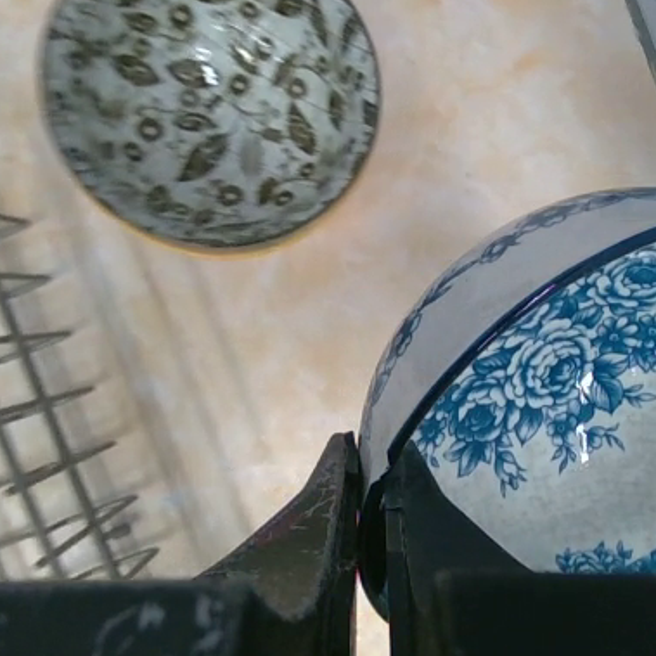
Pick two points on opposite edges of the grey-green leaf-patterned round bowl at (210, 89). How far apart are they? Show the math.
Real size ≈ 11.6 cm
Edge pixels: (40, 90), (379, 90)
Size in the image = 379 − 40 = 339 px
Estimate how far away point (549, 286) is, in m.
0.10
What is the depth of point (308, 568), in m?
0.08
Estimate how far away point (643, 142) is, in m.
0.34
